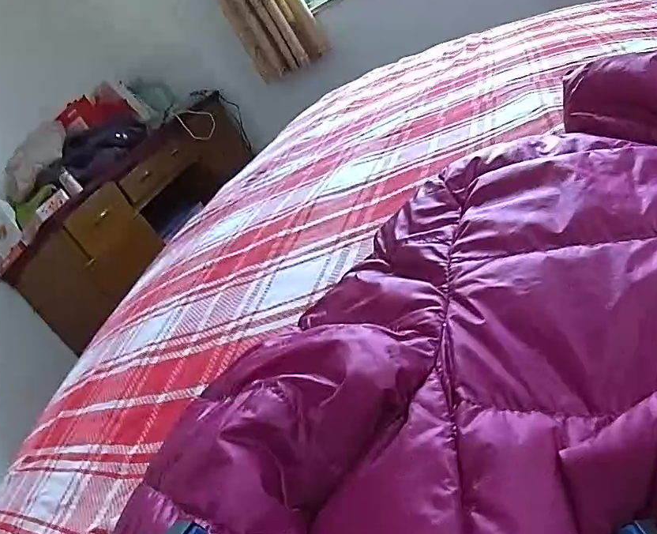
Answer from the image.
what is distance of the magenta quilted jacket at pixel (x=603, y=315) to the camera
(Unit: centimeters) 11.8 centimeters.
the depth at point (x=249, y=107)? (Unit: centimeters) 224.2 centimeters.
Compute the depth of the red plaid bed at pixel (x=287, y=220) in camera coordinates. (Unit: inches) 16.8 inches.
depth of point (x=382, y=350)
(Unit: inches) 5.6 inches.
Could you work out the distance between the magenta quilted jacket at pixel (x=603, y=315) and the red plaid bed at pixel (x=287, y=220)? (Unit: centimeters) 33.1 centimeters.
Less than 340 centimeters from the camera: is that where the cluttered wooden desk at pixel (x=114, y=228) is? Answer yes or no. Yes.
